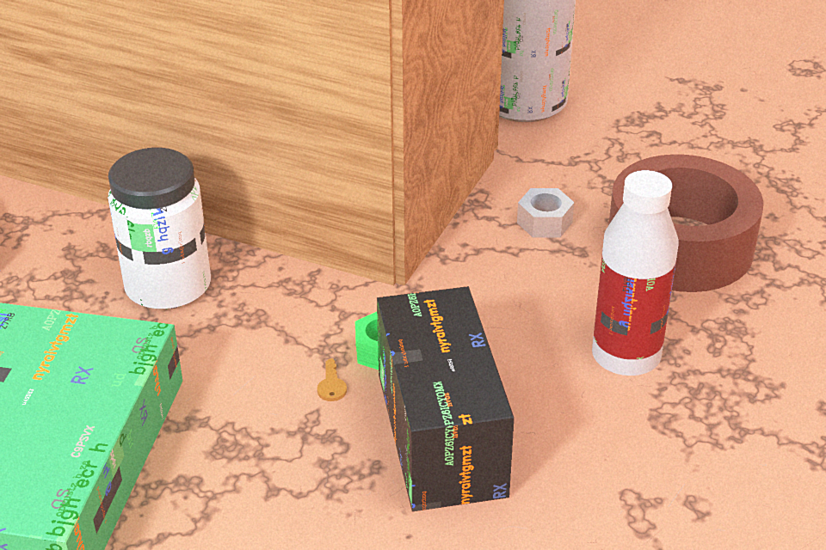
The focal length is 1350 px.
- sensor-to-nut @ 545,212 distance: 105.7 centimetres
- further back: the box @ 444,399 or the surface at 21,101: the surface at 21,101
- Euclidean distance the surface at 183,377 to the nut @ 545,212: 31.1 centimetres
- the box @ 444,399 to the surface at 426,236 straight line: 24.1 centimetres
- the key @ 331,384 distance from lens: 93.2 centimetres
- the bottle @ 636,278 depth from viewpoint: 88.8 centimetres
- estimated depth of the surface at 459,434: 81.0 centimetres
